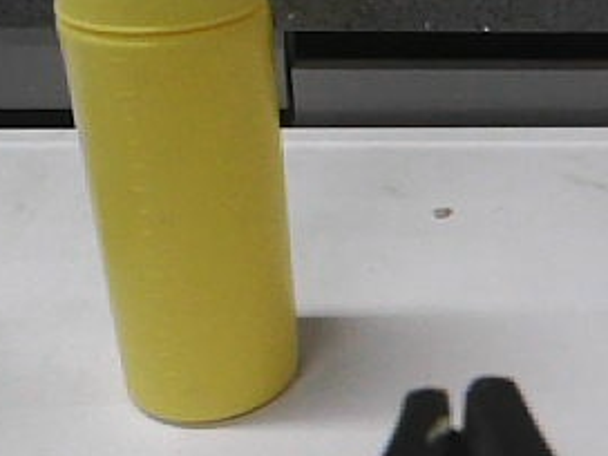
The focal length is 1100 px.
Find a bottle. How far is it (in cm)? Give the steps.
Pixel: (162, 3)
Edge pixels: (72, 94), (271, 62)
Size in pixels = sqrt((271 - 72)**2 + (94 - 62)**2) = 202 px
Real size ~ 5.9 cm
Depth = focal length * real size / size in pixels = 1100 * 5.9 / 202 = 32.1 cm
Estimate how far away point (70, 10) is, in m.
0.315
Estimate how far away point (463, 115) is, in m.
0.607
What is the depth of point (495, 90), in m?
0.600
